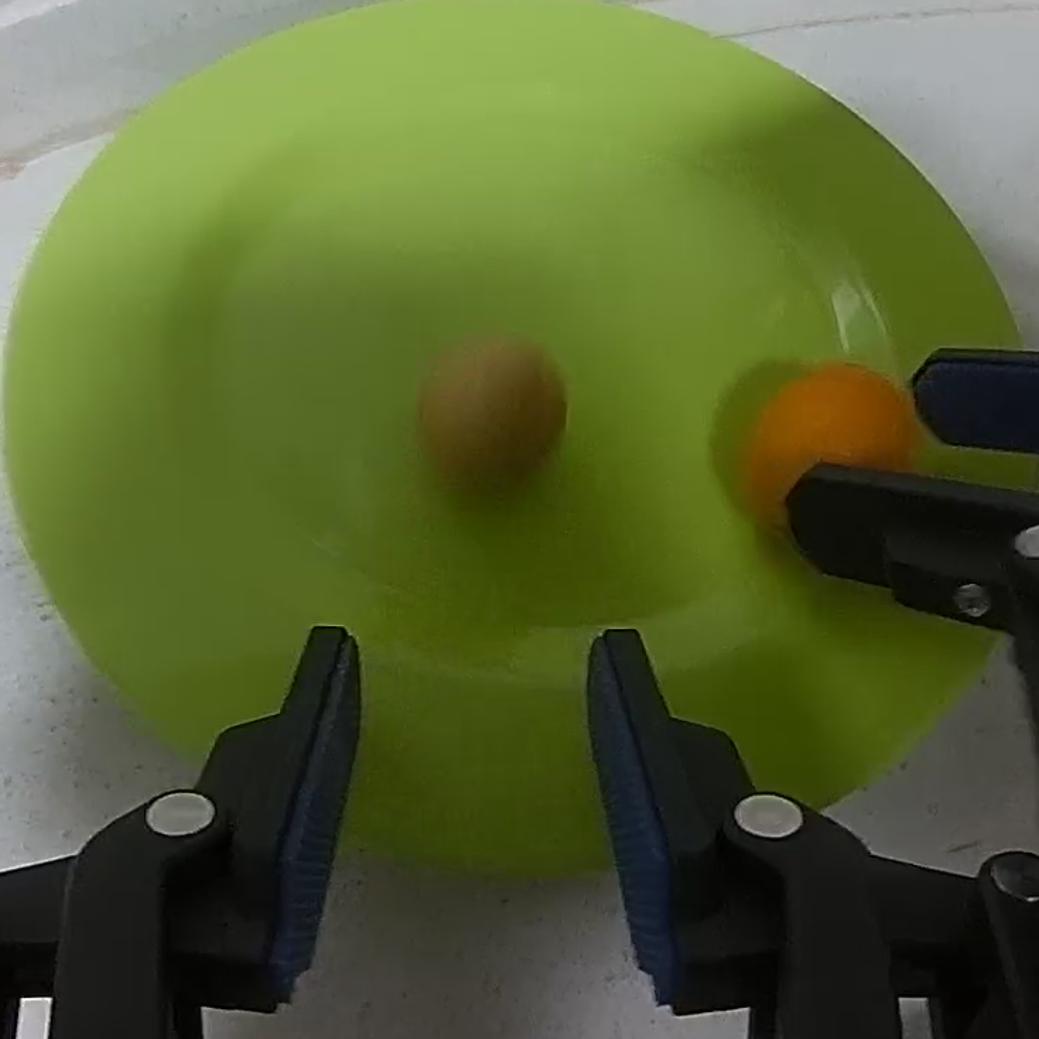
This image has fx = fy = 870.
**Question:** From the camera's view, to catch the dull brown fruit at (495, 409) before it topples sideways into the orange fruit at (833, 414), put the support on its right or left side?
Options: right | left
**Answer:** right

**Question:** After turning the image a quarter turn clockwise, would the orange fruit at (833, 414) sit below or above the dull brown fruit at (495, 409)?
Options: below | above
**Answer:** below

